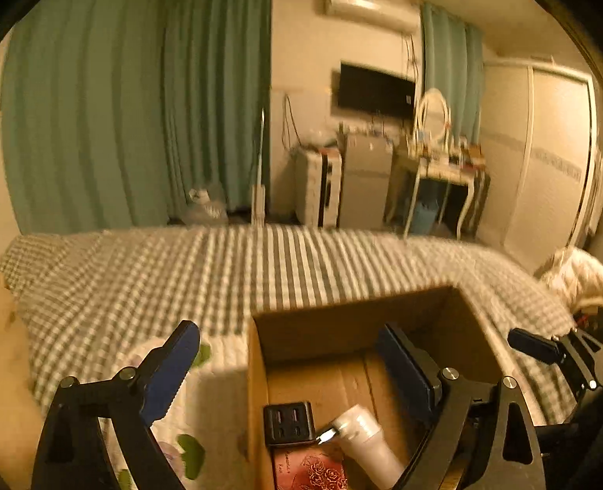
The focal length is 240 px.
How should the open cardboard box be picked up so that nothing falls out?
Keep it upright and support the bottom
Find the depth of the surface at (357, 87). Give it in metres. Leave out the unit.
1.679
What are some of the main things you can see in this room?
Bed, cardboard box, curtains, television, dressing table, wardrobe
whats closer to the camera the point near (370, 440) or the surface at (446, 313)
point near (370, 440)
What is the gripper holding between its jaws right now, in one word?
Nothing
